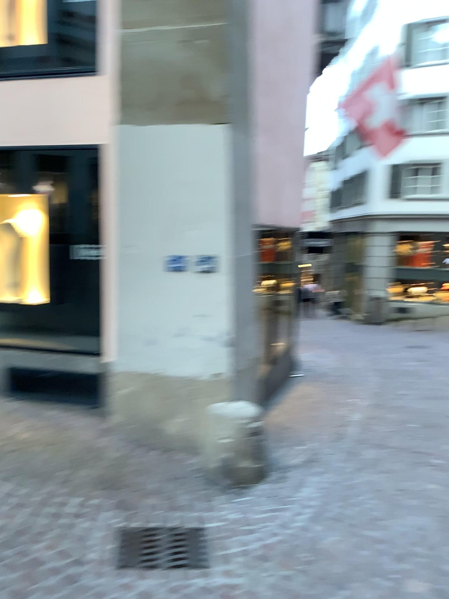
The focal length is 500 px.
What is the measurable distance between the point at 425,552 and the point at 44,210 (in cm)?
404

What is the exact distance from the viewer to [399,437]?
4.79 metres

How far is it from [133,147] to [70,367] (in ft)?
6.17

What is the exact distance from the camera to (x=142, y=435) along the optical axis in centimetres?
381

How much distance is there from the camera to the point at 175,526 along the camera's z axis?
2.85 m

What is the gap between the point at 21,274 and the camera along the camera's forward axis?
4617mm

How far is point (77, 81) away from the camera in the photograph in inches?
153

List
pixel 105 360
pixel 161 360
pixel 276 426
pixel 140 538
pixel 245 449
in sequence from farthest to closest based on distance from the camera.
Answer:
pixel 276 426, pixel 105 360, pixel 161 360, pixel 245 449, pixel 140 538

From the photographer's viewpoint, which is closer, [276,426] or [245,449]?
[245,449]

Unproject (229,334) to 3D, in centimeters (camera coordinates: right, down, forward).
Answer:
(4, 31, 364)

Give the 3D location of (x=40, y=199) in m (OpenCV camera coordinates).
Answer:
(-1.70, -0.87, 4.59)

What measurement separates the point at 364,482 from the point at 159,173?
273 cm

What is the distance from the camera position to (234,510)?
306 centimetres

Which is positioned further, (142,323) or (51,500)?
(142,323)

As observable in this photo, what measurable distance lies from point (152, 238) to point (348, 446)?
252cm

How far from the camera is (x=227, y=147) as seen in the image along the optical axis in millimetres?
3533

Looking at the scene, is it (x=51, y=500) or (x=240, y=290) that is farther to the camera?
(x=240, y=290)

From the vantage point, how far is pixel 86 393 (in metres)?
4.21

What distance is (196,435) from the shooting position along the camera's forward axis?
12.3ft

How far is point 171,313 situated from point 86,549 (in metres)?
1.69

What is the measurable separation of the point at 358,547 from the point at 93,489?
1.62 metres

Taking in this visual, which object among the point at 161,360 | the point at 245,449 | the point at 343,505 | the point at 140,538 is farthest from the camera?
the point at 161,360

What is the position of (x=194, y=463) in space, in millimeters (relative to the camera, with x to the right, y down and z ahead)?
(-210, 1213, 3533)
